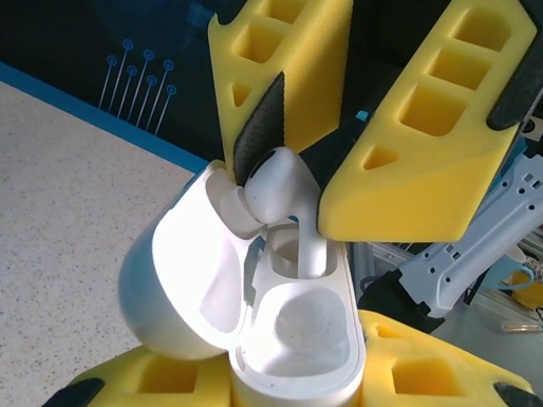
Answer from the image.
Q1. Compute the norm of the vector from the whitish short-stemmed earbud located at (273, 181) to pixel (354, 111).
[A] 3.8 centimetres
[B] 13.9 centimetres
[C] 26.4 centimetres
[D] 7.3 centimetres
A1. [D]

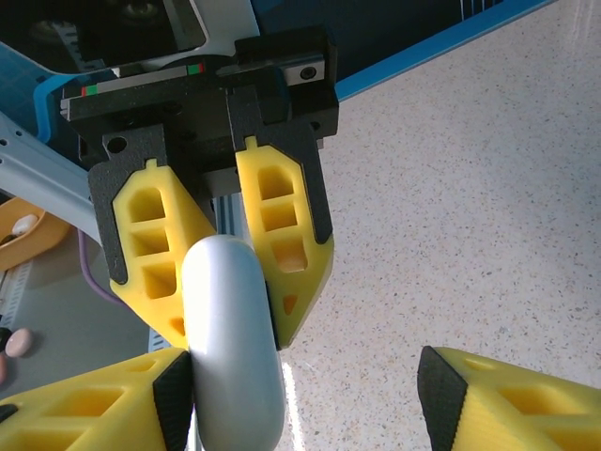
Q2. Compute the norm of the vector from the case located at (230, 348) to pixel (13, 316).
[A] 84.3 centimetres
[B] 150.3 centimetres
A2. [A]

